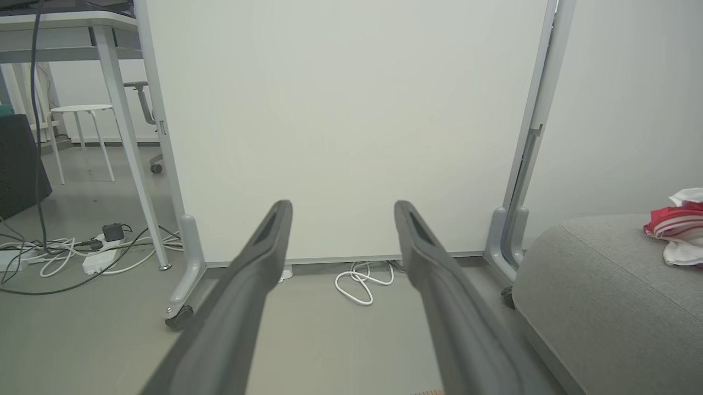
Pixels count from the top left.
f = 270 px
What's the depth to pixel (x=519, y=230)? In centimetres, please.
Answer: 88.0
Compute the norm of the vector from pixel (x=100, y=330) to pixel (x=632, y=368). In centimetres, please.
Answer: 112.3
What's nearer the camera in this picture, pixel (x=632, y=368) or pixel (x=295, y=298)?
Answer: pixel (x=632, y=368)
For this image, determine the depth of pixel (x=630, y=108). In centimetres, please.
Answer: 75.0
What is the Euclidean distance between pixel (x=442, y=223) and pixel (x=519, y=230)? In centimetres, please.
Answer: 26.6
In this picture, how far from the camera is pixel (x=442, y=223)? In centimetres, please.
Answer: 85.5
